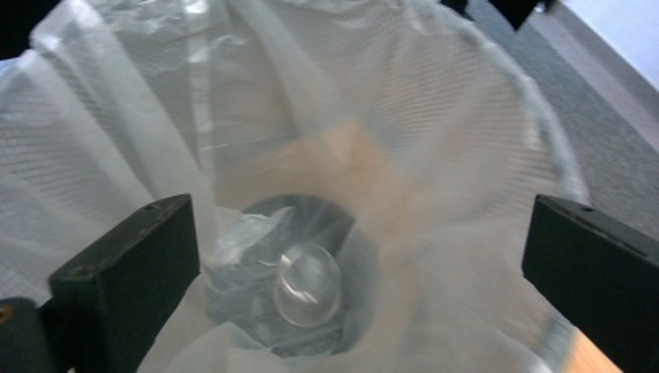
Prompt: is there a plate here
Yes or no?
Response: No

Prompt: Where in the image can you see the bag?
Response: (373, 117)

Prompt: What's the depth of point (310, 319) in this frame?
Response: 0.34 m

